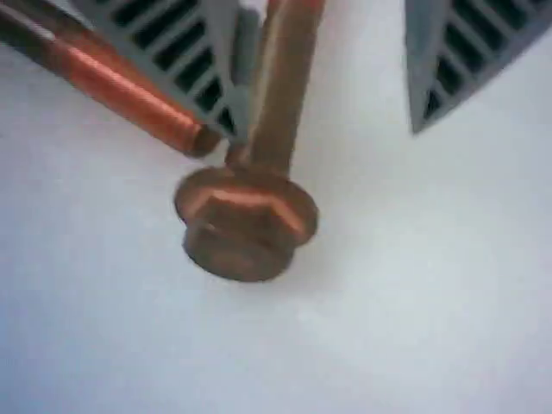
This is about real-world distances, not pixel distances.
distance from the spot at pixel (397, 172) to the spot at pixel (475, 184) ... 1.1 inches.
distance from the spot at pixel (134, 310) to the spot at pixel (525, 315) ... 6.4 inches.
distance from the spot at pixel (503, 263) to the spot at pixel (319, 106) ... 3.9 inches.
